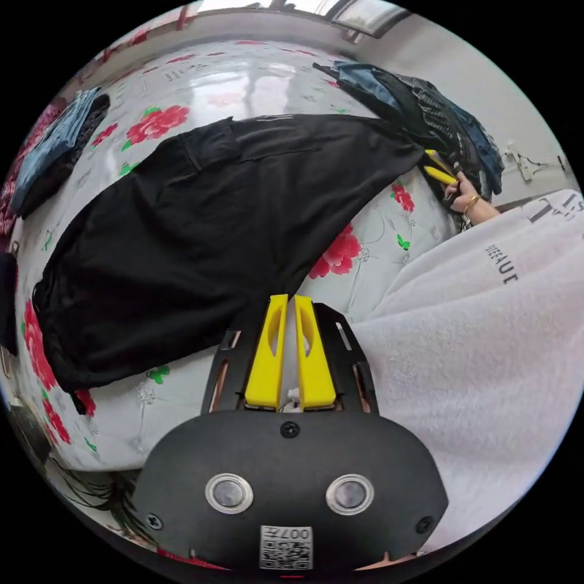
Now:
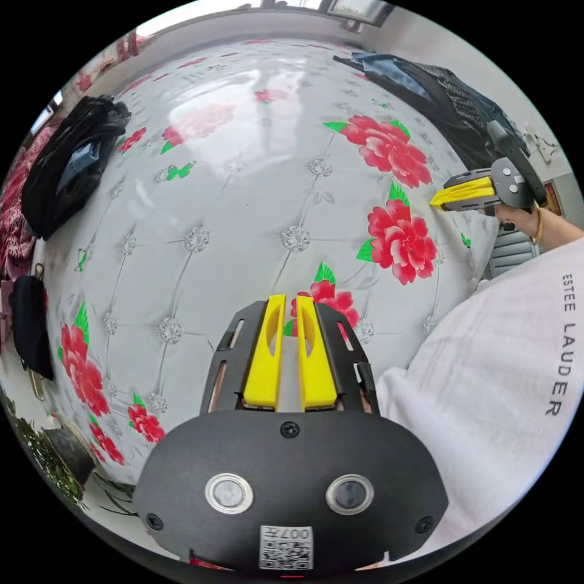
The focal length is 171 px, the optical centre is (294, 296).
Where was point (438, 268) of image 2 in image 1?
[361, 267]
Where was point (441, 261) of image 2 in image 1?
[366, 261]
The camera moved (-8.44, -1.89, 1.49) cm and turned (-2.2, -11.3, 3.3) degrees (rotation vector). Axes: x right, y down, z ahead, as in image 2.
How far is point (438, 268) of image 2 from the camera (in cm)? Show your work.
In image 1: (361, 267)
Lens distortion: too large to triangulate
Depth by eye ≈ 22.4 cm
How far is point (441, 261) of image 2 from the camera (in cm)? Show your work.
In image 1: (366, 261)
Lens distortion: too large to triangulate
Depth by eye ≈ 22.6 cm
